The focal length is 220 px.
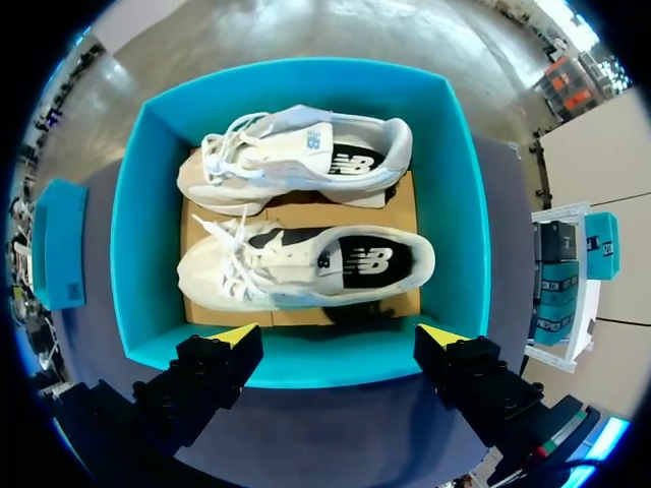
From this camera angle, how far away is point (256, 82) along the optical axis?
167mm

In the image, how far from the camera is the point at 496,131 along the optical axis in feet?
4.05

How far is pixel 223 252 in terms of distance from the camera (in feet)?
0.63

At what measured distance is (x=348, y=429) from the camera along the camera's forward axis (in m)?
0.28

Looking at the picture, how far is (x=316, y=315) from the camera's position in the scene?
274mm

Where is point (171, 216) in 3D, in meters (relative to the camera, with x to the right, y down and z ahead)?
(-0.239, -0.048, 0.234)

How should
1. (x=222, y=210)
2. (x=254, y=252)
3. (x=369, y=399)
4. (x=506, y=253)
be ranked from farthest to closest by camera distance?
(x=506, y=253) > (x=369, y=399) > (x=222, y=210) > (x=254, y=252)

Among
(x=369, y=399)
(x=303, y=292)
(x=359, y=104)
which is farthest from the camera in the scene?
(x=369, y=399)

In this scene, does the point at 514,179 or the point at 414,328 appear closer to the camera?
the point at 414,328

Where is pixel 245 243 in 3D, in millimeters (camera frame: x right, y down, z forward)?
(-89, -6, 189)

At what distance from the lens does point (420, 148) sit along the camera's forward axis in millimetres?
258

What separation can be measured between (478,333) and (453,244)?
0.10 meters

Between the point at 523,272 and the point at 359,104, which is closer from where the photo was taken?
the point at 359,104

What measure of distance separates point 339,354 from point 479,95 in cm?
223.2

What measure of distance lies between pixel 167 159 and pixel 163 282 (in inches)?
6.67

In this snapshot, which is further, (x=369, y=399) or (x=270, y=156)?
(x=369, y=399)

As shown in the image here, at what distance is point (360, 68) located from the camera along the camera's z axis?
6.36 inches

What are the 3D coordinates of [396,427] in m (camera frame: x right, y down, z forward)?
(0.104, 0.326, 0.282)

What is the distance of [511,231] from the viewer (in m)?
0.32

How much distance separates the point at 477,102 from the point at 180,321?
2220mm

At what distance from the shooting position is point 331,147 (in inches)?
7.27

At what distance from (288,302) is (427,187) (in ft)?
0.72

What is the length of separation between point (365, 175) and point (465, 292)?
154mm
